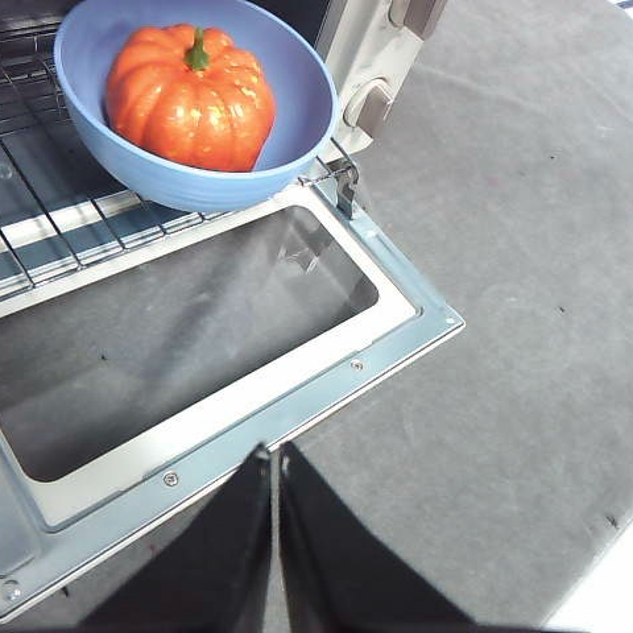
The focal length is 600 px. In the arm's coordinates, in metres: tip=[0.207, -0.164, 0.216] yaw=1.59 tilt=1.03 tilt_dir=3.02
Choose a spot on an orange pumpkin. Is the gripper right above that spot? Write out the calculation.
Orange pumpkin: at (190, 99)
Where the gripper would land: (188, 623)
Offset right in the image ≈ -0.030 m
Offset up in the image ≈ 0.202 m
Image right, in the arm's axes = (cos(yaw), sin(yaw)) = (cos(1.59), sin(1.59)) = (-0.019, 1.000)
Image up, in the arm's axes = (-sin(yaw), cos(yaw)) = (-1.000, -0.019)
Move = offset right * image right + offset up * image up = -0.030 * (-0.019, 1.000) + 0.202 * (-1.000, -0.019) = (-0.201, -0.034) m
Goal = tip + move = (0.207, -0.164) + (-0.201, -0.034) = (0.006, -0.198) m
Length of the move = sqrt((-0.201)^2 + (-0.034)^2) = 0.204 m
Lined up (within 0.02 m)? 0.204 >= 0.02, so no
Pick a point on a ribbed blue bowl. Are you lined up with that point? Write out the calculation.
Ribbed blue bowl: at (293, 81)
Where the gripper would land: (188, 623)
Offset right in the image ≈ 0.025 m
Offset up in the image ≈ 0.257 m
Image right, in the arm's axes = (cos(yaw), sin(yaw)) = (cos(1.59), sin(1.59)) = (-0.019, 1.000)
Image up, in the arm's axes = (-sin(yaw), cos(yaw)) = (-1.000, -0.019)
Move = offset right * image right + offset up * image up = 0.025 * (-0.019, 1.000) + 0.257 * (-1.000, -0.019) = (-0.257, 0.020) m
Goal = tip + move = (0.207, -0.164) + (-0.257, 0.020) = (-0.050, -0.144) m
Length of the move = sqrt((-0.257)^2 + 0.020^2) = 0.258 m
Lined up (within 0.02 m)? 0.258 >= 0.02, so no
